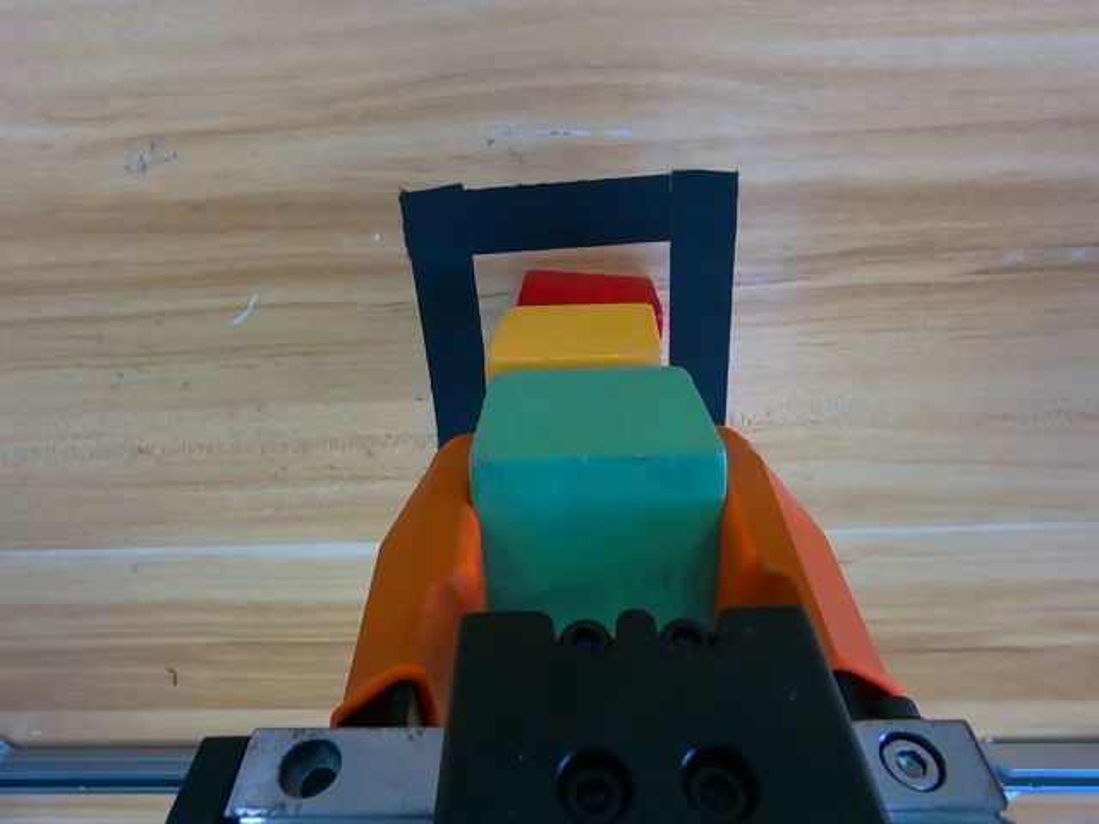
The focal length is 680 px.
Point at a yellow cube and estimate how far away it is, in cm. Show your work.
Location: (574, 335)
Endpoints: (492, 344), (656, 329)
Apparent span = √((656 − 492)² + (344 − 329)²) = 165 px
Actual span ≈ 3.9 cm
Depth = focal length × actual span ÷ apparent span = 680 × 3.9 ÷ 165 = 16.1 cm
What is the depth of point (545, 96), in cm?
19.4
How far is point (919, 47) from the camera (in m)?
0.18
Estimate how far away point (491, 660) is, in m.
0.07
